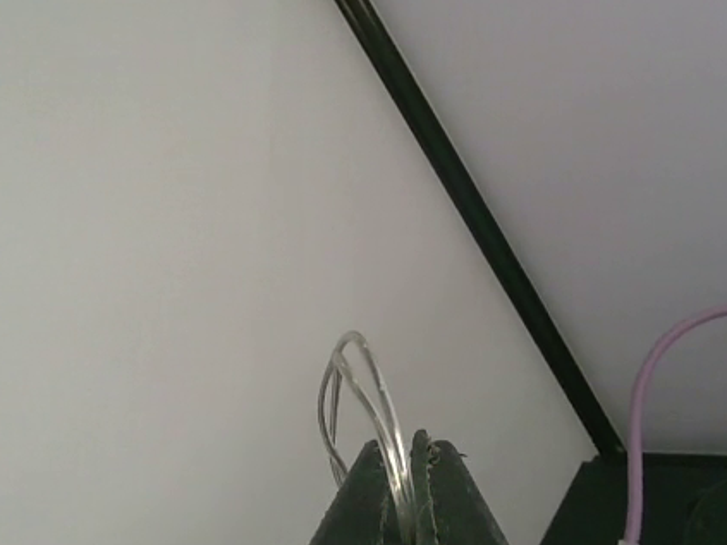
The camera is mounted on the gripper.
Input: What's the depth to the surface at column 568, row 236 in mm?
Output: 910
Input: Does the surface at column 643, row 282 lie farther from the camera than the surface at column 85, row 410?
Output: yes
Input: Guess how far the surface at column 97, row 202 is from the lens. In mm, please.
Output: 654
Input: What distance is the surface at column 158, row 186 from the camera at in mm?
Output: 693
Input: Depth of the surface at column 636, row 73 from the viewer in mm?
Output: 725
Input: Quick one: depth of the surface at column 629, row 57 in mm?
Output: 720
